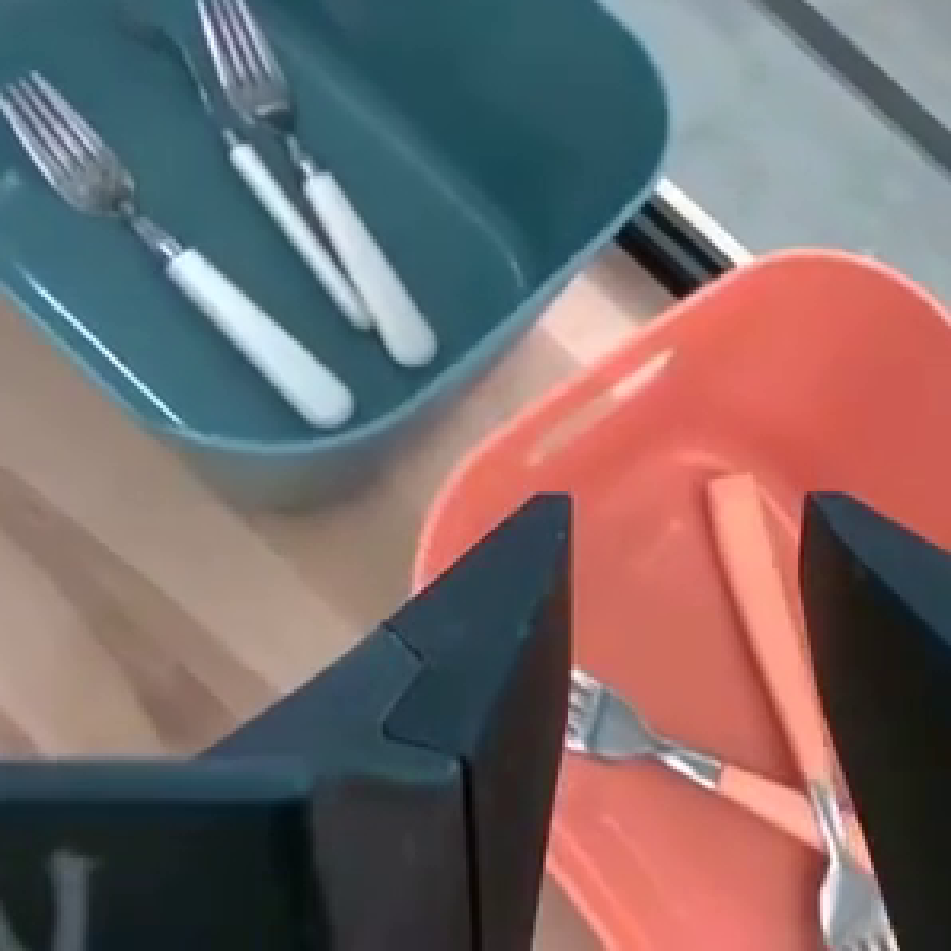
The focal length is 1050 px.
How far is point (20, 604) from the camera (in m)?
0.326
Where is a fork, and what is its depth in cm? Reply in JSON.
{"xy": [240, 46], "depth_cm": 41.5}
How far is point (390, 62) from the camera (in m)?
0.409
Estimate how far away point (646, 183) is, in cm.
31.0
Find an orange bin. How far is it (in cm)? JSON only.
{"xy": [805, 378], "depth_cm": 36.5}
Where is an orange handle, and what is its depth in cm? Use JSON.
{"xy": [757, 582], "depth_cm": 38.8}
